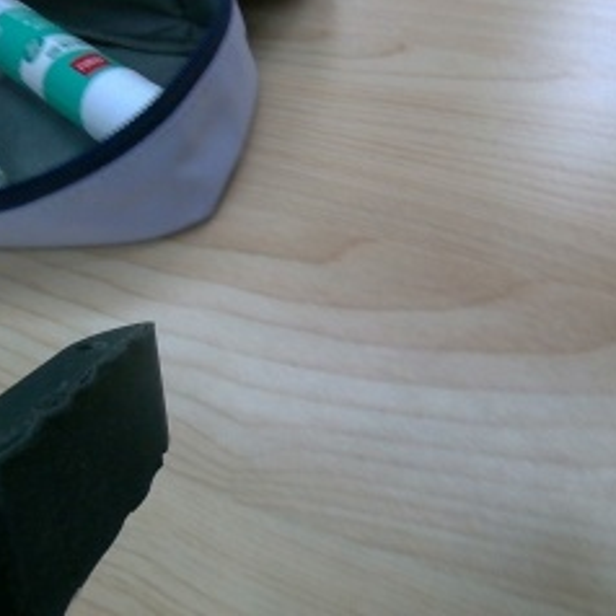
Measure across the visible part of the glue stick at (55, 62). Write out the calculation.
Actual size ≈ 2.2 cm
Opposite edges: (36, 93), (72, 36)
Size in pixels = √((72 − 36)² + (93 − 36)²) = 67 px
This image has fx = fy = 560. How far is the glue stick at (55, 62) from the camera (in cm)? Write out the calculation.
Distance from the camera = focal length × actual size ÷ size in pixels = 560 × 2.2 ÷ 67 = 18.4 cm
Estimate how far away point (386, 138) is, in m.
0.200
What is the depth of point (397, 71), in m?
0.218
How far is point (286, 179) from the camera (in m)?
0.192
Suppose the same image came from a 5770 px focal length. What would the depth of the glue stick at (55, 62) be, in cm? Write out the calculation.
Distance from the camera = focal length × actual size ÷ size in pixels = 5770 × 2.2 ÷ 67 = 189.5 cm
